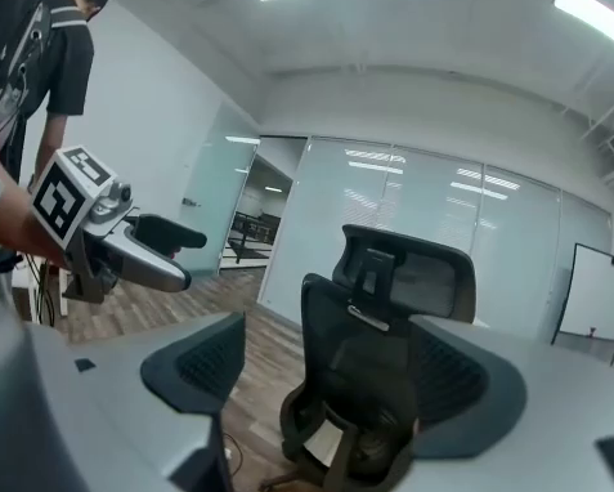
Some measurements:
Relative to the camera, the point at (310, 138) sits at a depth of 2301 mm.
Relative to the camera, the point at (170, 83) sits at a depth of 1451 mm.
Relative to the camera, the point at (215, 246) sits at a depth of 2651 mm.
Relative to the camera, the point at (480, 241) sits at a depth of 1520 mm.
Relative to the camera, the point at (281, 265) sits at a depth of 2347 mm.
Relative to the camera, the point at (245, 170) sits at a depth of 2692 mm.
